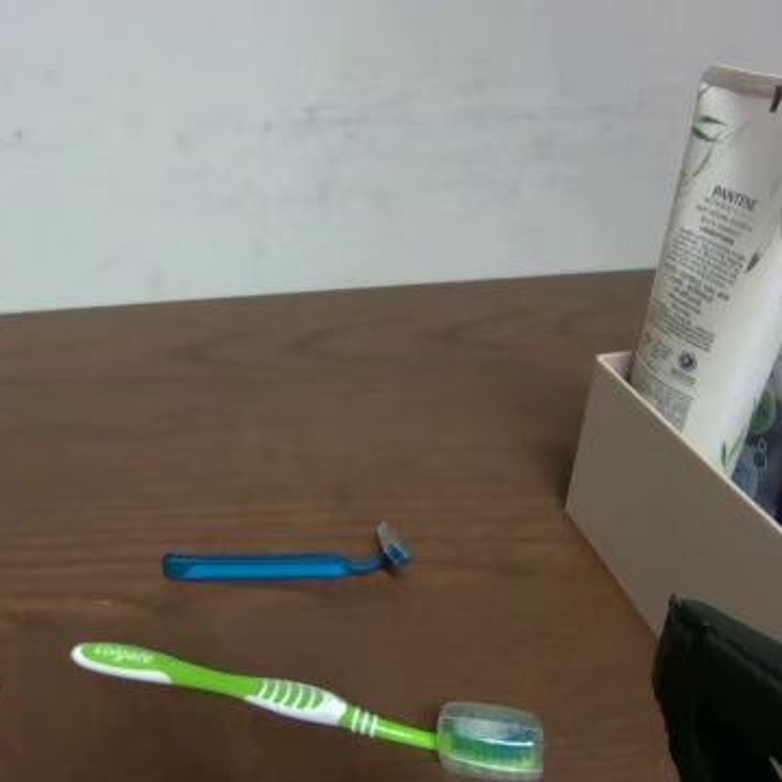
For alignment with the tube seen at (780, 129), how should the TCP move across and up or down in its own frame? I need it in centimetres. 16.1 centimetres to the right, 4.8 centimetres up.
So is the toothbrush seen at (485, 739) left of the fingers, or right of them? Right.
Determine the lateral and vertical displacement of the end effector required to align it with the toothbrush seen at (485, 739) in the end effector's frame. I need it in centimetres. 6.4 centimetres to the right, 14.6 centimetres down.
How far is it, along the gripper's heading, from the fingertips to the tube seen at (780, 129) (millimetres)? 180 millimetres.
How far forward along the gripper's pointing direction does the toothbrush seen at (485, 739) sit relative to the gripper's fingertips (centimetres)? 9.8 centimetres.
